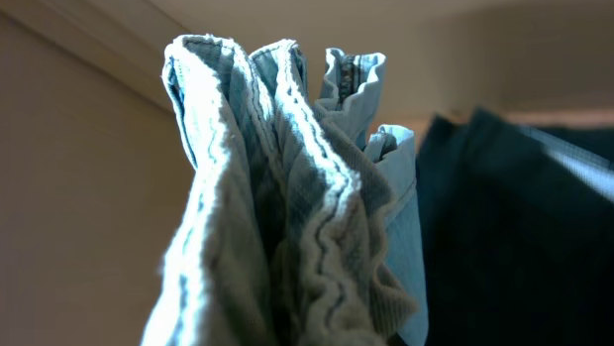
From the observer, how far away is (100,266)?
397 mm

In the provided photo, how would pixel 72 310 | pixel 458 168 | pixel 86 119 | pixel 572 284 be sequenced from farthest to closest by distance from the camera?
pixel 86 119, pixel 72 310, pixel 458 168, pixel 572 284

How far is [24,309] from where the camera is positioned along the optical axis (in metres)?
0.340

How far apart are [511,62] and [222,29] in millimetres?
302

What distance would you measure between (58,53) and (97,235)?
0.231m

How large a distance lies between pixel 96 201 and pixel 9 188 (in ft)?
0.274

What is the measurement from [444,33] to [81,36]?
40.7 centimetres

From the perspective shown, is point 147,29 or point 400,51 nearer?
point 400,51

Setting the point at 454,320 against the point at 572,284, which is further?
the point at 454,320

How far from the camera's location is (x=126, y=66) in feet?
1.368

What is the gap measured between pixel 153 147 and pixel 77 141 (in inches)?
3.66

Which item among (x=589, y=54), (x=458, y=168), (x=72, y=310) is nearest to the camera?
(x=589, y=54)

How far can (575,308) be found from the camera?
0.694 ft

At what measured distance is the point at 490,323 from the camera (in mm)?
241

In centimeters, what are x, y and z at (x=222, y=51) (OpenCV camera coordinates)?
(-2.8, -4.1, 10.7)

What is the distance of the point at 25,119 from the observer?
14.37 inches

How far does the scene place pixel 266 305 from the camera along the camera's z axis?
74 mm

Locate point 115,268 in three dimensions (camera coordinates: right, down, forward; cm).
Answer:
(-24.4, 12.1, 40.8)

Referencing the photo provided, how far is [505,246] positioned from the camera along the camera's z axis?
0.254 m

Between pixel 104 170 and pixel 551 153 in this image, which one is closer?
pixel 551 153

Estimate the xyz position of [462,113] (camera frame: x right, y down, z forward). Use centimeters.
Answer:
(18.1, -6.9, 37.2)

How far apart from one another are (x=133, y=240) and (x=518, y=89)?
0.484 m

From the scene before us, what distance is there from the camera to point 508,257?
0.250m
